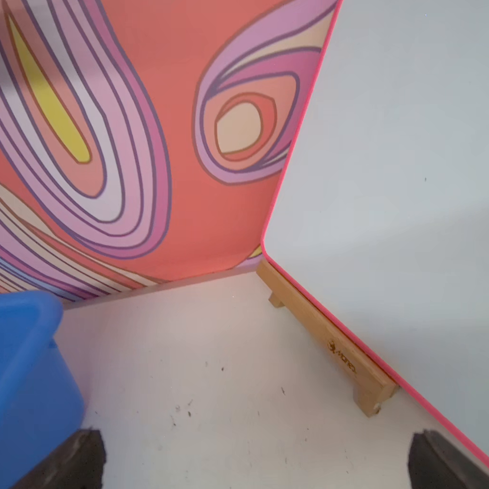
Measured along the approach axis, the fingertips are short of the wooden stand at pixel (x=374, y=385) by 12.8 centimeters.
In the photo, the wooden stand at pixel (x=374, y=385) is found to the right of the gripper.
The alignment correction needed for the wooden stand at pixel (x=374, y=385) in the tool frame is 8.7 centimeters right and 10.5 centimeters down.
